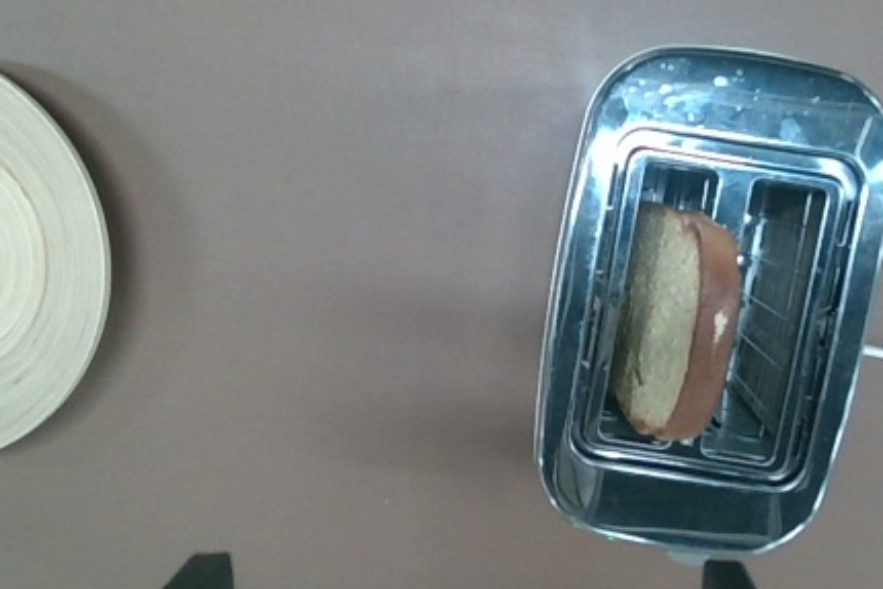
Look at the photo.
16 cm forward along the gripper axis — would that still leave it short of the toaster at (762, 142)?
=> Yep
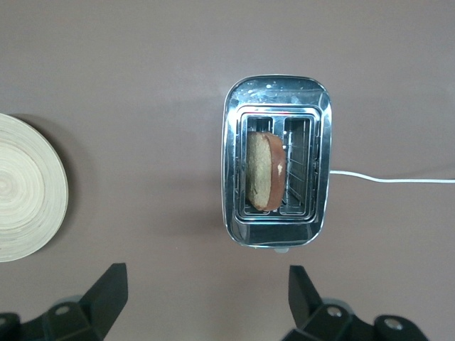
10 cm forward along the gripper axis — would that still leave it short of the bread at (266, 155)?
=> Yep
